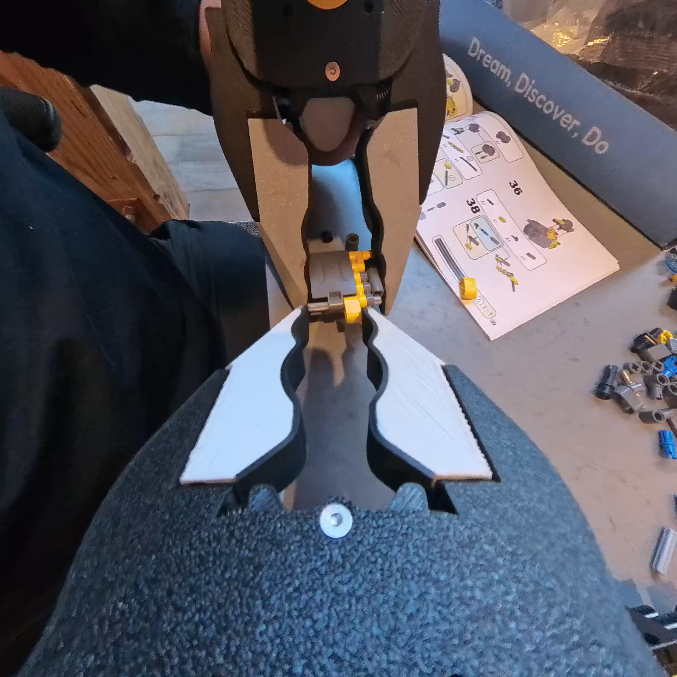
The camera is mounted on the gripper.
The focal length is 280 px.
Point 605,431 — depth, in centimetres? Roughly 16.7 cm
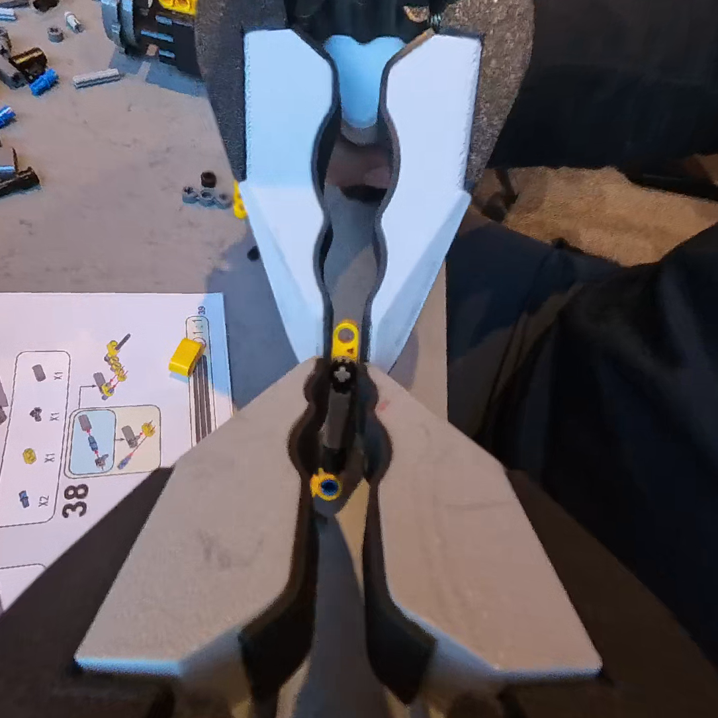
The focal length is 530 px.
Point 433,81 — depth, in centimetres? Roughly 15.7 cm
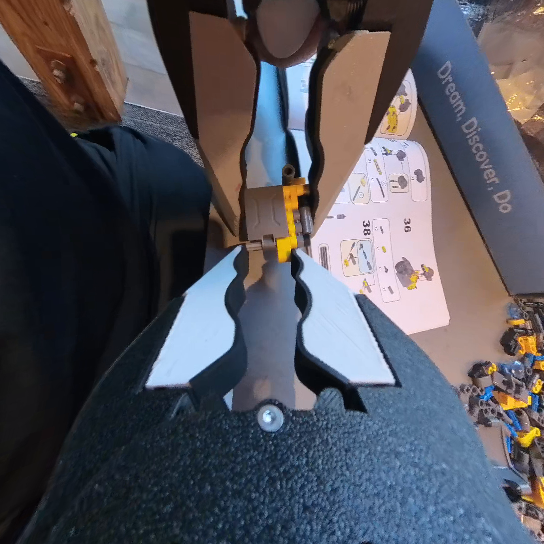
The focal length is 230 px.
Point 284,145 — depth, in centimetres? Roughly 18.9 cm
